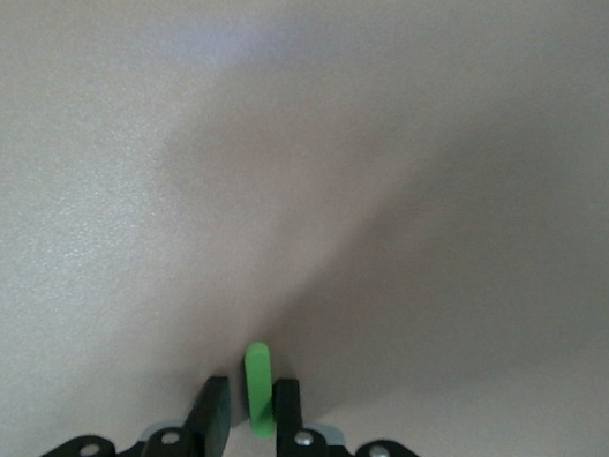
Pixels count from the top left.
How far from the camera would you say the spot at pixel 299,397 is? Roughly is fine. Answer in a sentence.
The camera sees the spot at pixel 299,397 at a depth of 0.14 meters.
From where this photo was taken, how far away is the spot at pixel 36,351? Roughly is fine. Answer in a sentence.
The spot at pixel 36,351 appears at a camera distance of 0.15 meters.
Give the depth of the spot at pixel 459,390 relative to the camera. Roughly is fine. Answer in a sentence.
The z-distance from the camera to the spot at pixel 459,390 is 0.16 meters.
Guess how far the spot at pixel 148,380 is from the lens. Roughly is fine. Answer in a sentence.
Relative to the camera, the spot at pixel 148,380 sits at a depth of 0.15 meters.
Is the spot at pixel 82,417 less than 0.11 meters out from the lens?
No.
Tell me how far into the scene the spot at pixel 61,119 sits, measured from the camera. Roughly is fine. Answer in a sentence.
The spot at pixel 61,119 appears at a camera distance of 0.14 meters.
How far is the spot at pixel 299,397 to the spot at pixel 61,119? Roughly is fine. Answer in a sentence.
The real-world distance between the spot at pixel 299,397 and the spot at pixel 61,119 is approximately 0.12 meters.
